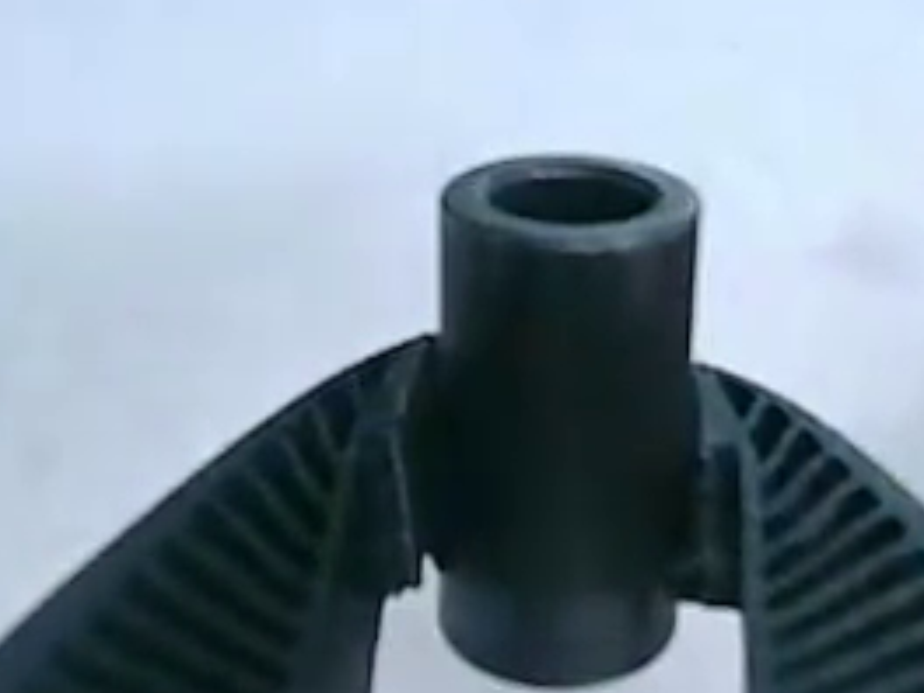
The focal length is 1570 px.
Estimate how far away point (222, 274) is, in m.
0.253
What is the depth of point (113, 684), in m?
0.092
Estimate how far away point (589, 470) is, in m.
0.118
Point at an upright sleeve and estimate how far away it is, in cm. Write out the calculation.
Pixel: (565, 351)
Edge pixels: (556, 684), (569, 156)
Size in the image = √((569 − 556)² + (684 − 156)²) = 528 px
Real size ≈ 4.1 cm
Distance = focal length × real size / size in the image = 1570 × 4.1 / 528 = 12.2 cm
